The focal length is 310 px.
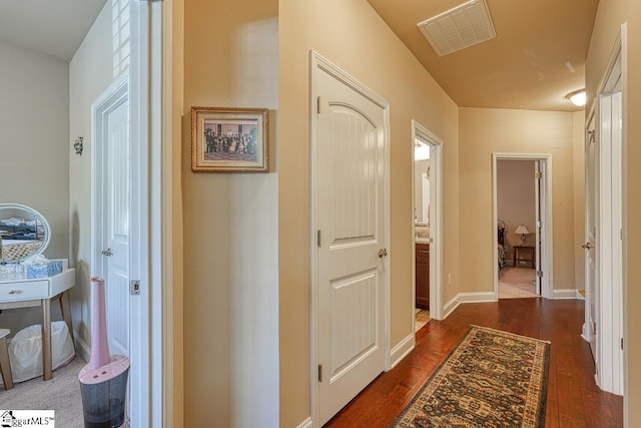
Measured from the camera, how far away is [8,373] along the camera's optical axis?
2.07 m

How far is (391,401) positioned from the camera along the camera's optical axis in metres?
1.98

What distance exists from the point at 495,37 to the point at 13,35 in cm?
381

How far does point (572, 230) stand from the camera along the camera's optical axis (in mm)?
4395

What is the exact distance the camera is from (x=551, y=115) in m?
4.39

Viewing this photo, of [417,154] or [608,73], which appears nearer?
[608,73]

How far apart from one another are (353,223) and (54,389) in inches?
90.3

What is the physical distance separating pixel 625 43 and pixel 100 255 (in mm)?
3418

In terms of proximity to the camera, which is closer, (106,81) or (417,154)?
(106,81)

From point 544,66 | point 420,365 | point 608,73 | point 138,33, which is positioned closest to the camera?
point 138,33

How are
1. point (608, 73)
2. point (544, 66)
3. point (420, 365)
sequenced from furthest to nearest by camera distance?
point (544, 66), point (420, 365), point (608, 73)

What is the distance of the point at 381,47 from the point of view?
2344mm

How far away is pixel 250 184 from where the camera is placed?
1.44m

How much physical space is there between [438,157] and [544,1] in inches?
64.9

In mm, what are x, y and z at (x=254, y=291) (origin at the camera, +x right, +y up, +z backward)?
(-302, -355, -1436)

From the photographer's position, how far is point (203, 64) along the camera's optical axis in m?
1.42

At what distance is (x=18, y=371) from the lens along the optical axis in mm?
2160

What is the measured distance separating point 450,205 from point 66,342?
13.3ft

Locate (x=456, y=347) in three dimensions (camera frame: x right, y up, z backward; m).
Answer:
(1.20, -1.18, -2.76)

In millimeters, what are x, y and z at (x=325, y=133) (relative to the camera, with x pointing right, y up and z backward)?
(25, 453, -1760)

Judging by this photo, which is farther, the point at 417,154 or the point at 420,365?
the point at 417,154

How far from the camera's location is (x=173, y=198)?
135 cm

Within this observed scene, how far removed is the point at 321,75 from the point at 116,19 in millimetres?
1489
